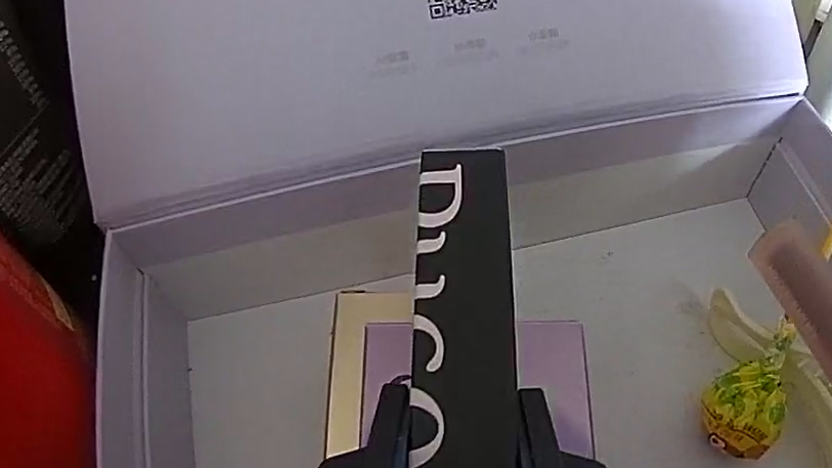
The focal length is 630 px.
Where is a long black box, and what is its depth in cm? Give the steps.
Pixel: (462, 329)
Edges: (408, 451), (520, 451)
Size in the image = 520 - 408 = 112 px
Real size ≈ 1.9 cm
Distance = focal length × real size / size in the image = 630 × 1.9 / 112 = 10.7 cm
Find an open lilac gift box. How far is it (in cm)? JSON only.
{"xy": [152, 370], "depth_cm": 16.2}
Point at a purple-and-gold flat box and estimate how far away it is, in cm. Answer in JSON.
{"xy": [562, 370], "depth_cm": 13.6}
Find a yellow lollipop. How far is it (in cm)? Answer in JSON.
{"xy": [746, 406], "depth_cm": 15.8}
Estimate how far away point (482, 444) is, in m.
0.10
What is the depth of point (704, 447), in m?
0.17
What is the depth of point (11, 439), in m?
0.10
